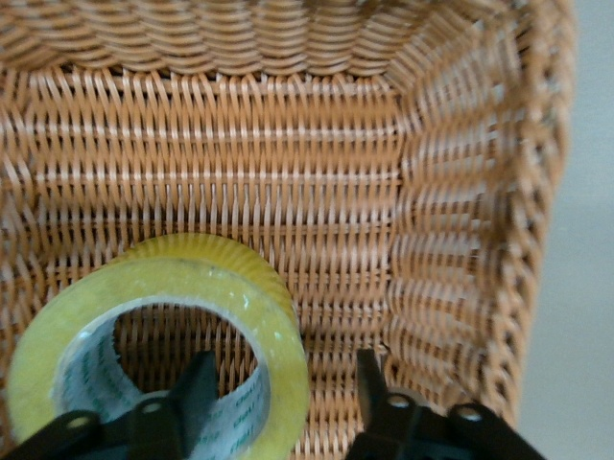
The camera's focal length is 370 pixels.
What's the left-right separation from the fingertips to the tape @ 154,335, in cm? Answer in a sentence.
To line the gripper up with the tape @ 154,335, it needs to move 6.9 centimeters left.
